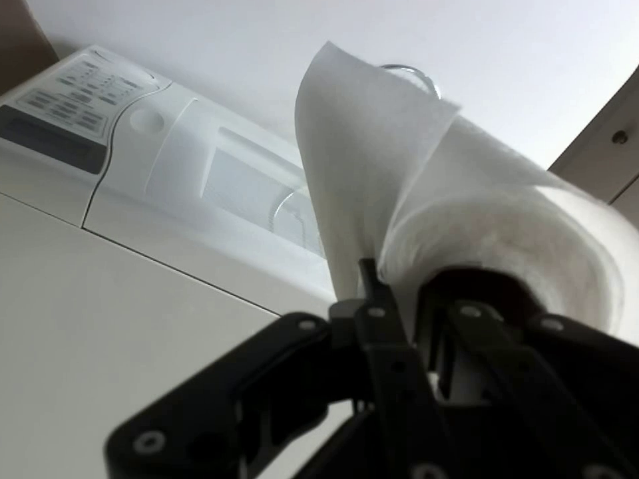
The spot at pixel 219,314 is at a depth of 0.393 metres.
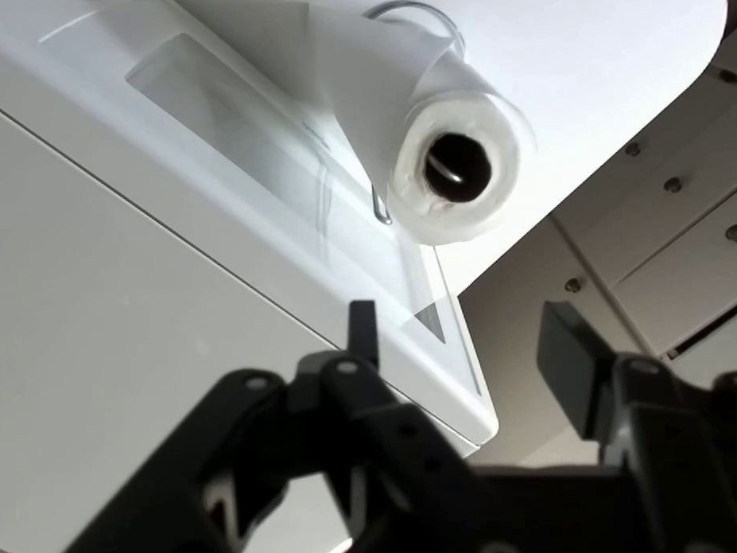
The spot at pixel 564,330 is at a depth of 0.150 metres.
